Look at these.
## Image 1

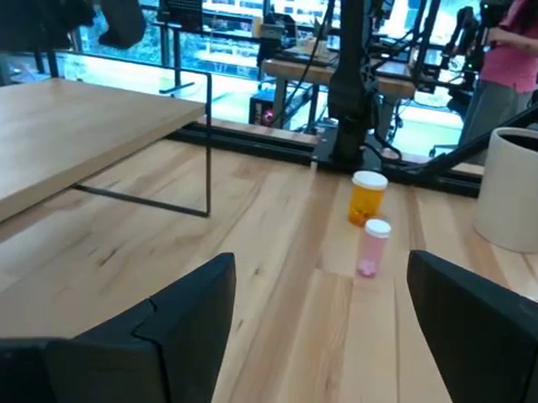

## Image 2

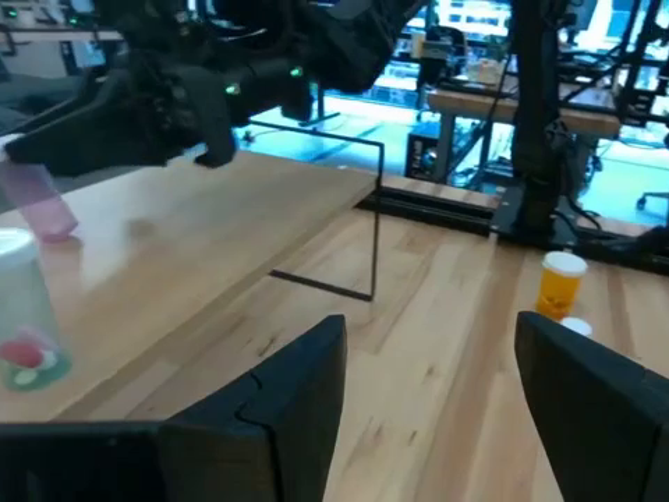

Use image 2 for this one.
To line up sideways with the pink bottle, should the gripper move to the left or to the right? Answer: Left.
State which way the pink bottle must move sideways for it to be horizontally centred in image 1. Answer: Left.
